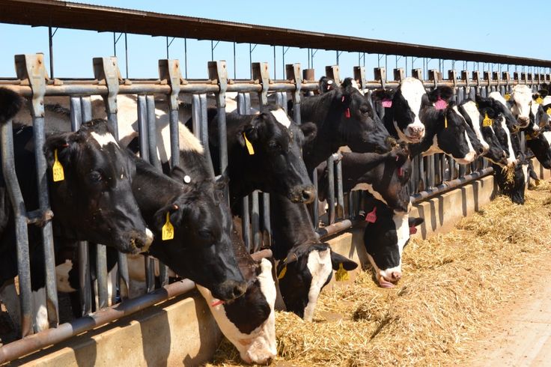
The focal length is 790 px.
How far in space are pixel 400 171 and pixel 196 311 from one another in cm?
411

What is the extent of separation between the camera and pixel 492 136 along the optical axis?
43.5 feet

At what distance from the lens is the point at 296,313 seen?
748 cm

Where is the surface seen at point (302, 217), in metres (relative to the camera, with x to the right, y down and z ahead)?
(0.27, 0.33, 7.68)

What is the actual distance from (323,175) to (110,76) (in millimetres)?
4281

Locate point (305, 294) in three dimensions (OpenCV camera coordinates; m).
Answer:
(0.28, 1.04, 7.42)

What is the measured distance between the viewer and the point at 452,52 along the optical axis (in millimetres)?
22031

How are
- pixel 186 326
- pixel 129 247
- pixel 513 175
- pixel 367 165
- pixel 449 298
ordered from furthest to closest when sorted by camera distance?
1. pixel 513 175
2. pixel 367 165
3. pixel 449 298
4. pixel 186 326
5. pixel 129 247

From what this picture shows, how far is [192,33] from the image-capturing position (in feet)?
47.9

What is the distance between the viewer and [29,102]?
497cm

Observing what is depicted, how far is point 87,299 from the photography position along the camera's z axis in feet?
17.8

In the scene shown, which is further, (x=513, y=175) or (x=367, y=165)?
(x=513, y=175)

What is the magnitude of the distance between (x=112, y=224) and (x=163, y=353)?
4.48 ft

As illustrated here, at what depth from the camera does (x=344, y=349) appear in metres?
6.36

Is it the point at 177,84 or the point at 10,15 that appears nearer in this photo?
the point at 177,84

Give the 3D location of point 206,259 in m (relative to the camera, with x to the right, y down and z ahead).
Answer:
(-0.48, 0.53, 5.52)

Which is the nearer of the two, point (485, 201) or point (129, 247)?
point (129, 247)

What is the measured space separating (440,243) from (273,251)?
4425 mm

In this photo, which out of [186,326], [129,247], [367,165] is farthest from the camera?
[367,165]

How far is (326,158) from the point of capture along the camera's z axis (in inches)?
343

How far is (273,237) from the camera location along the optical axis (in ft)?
25.4

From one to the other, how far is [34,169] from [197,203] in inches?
44.0

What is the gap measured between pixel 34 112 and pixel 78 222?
2.47ft
